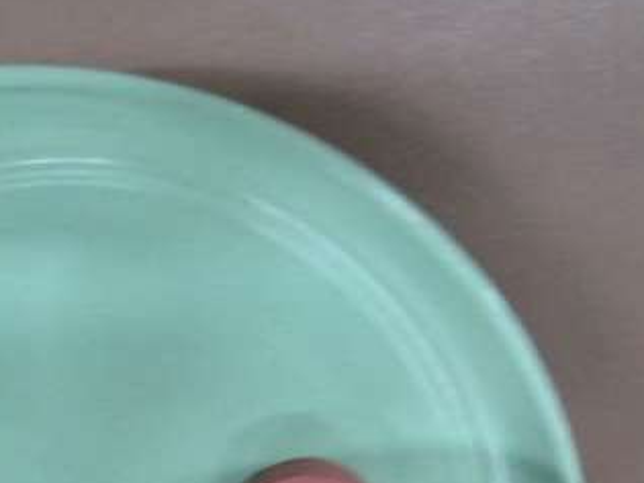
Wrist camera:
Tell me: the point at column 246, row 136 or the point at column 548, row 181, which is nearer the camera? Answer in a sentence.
The point at column 246, row 136 sits closer.
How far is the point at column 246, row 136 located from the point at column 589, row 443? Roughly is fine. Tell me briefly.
Approximately 0.10 m.
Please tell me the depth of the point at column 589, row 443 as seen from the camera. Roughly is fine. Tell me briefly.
Close to 0.17 m.
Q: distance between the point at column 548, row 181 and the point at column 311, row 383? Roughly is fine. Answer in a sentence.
I get 0.06 m.
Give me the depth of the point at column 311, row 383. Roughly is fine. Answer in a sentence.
It's about 0.16 m away.
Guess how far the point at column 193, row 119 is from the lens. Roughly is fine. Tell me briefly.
Estimated at 0.13 m.
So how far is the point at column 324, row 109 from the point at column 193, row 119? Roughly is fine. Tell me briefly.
Looks like 0.03 m.
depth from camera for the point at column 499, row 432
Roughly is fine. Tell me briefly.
Roughly 0.15 m from the viewpoint.
